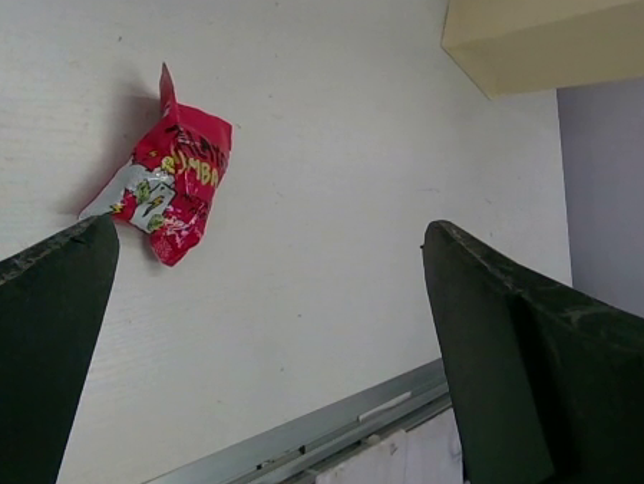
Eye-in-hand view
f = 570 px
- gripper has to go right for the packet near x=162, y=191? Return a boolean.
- False
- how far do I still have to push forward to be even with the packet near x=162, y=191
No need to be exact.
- 97 millimetres.
